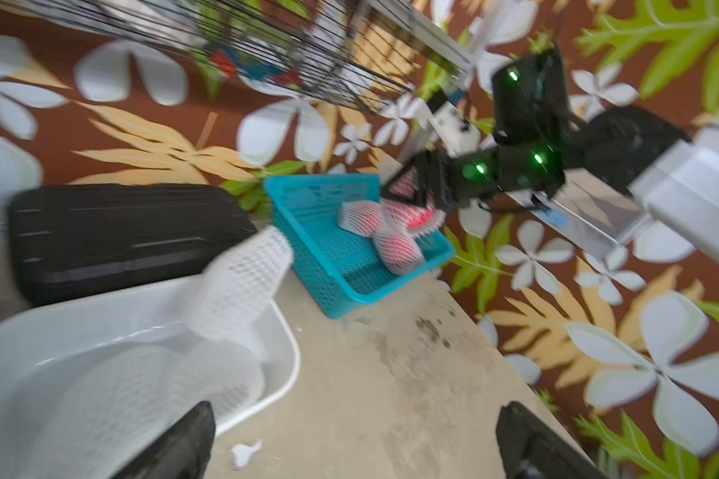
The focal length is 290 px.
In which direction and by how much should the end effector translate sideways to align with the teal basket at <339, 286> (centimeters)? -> Left by 2.6 cm
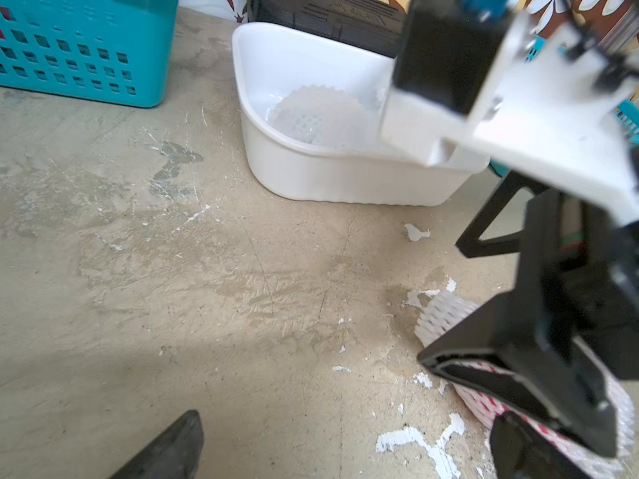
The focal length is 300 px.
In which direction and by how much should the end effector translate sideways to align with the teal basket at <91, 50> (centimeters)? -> Left by 17.6 cm
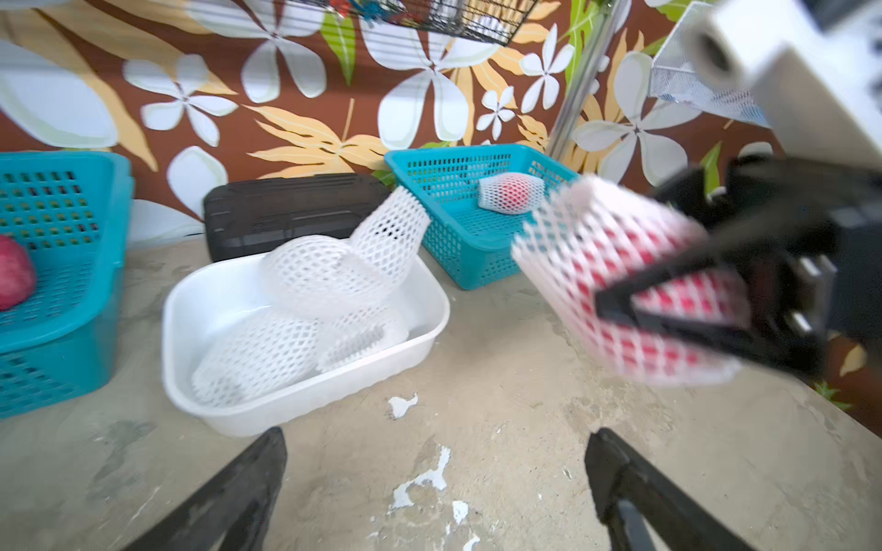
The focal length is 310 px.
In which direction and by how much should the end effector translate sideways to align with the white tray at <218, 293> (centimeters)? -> Left by 22.4 cm
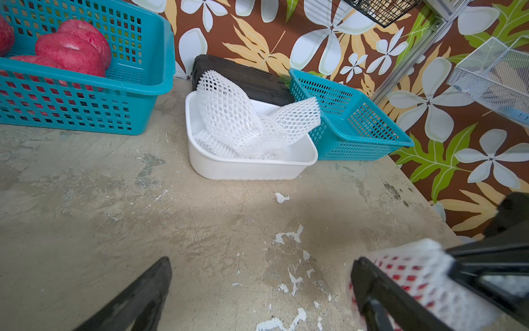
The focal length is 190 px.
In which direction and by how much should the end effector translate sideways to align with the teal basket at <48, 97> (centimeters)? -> Left by 24.9 cm
